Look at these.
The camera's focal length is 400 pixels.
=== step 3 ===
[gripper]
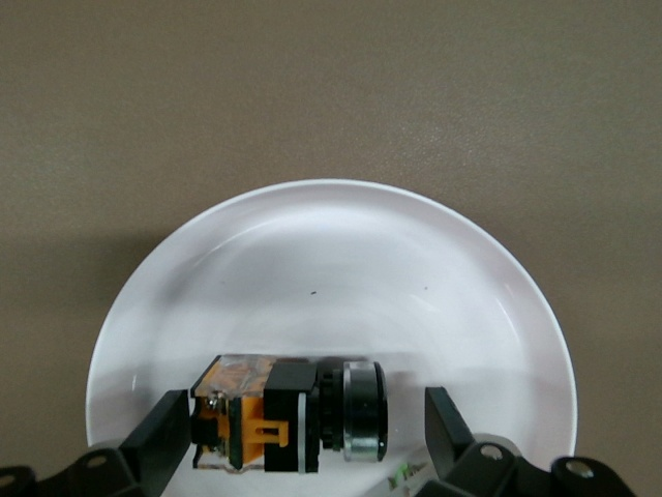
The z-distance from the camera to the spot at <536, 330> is 15.5 centimeters.
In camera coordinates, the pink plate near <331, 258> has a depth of 15.9 centimeters.
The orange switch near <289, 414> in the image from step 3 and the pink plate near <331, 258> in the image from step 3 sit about 5.9 centimeters from each other.
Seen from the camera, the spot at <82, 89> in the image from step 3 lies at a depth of 15.6 centimeters.
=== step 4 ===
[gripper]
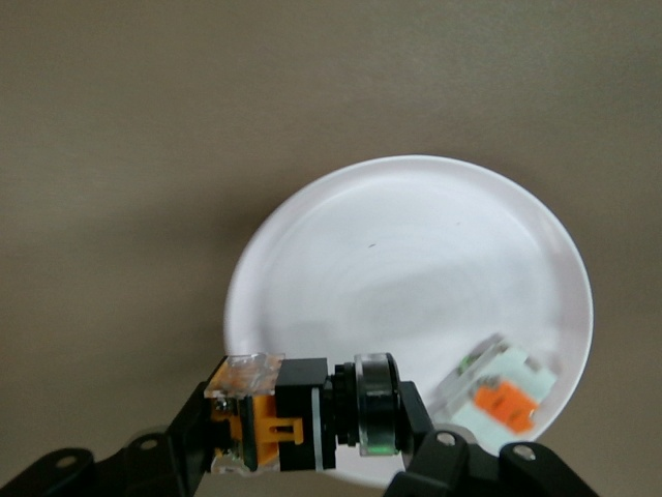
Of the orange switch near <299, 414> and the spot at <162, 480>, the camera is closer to the spot at <162, 480>.
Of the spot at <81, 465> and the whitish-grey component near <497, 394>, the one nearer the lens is the spot at <81, 465>.
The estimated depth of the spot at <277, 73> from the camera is 19.2 centimeters.
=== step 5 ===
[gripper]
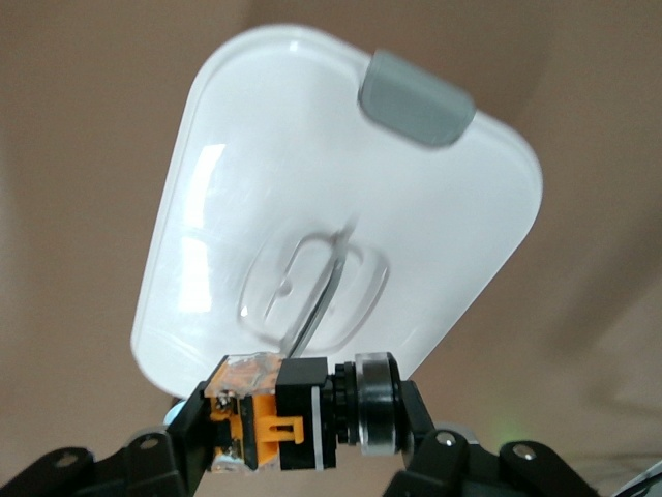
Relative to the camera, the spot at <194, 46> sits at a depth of 34.7 centimeters.
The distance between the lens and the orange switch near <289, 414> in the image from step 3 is 13.3 centimeters.
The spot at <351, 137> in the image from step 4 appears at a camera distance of 19.8 centimeters.
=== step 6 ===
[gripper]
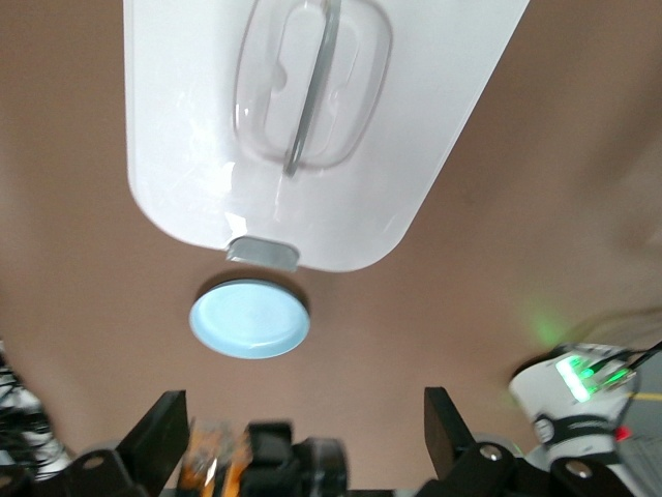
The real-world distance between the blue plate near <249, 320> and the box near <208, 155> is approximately 40.4 centimeters.
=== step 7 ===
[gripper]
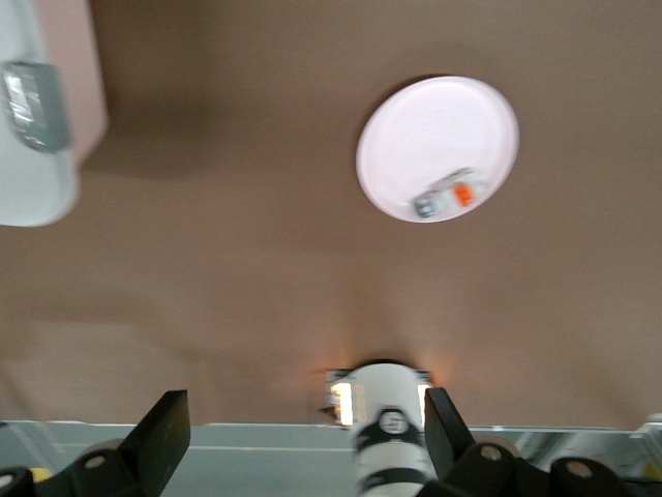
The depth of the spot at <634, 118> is 46.9 centimeters.
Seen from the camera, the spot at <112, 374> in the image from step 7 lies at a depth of 74.8 centimeters.
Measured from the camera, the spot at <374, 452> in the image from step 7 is 62.2 centimeters away.
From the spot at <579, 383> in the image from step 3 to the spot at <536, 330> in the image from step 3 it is 3.8 centimeters.
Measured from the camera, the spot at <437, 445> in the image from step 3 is 13.1 centimeters away.
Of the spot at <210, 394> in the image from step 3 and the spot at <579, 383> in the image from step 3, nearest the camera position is the spot at <210, 394> in the image from step 3.
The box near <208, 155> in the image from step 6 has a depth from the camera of 30.6 centimeters.
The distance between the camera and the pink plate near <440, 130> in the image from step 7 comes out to 47.0 centimeters.
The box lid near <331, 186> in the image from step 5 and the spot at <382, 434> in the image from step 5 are 15.8 centimeters apart.
